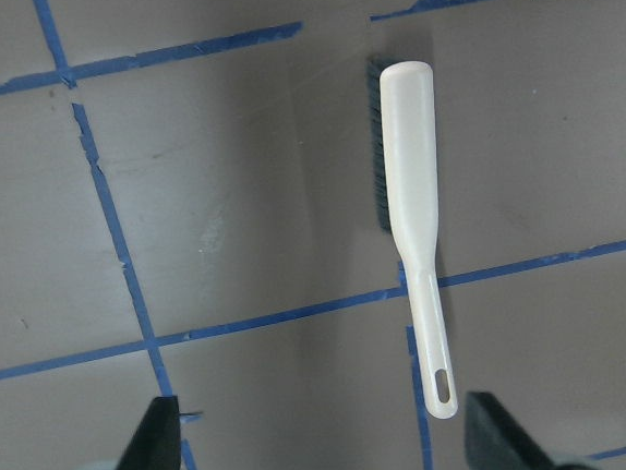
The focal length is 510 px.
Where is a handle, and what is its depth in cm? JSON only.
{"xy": [406, 81], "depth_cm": 34.9}
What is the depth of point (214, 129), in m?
0.403
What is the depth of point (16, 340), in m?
0.452
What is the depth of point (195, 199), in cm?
42.2
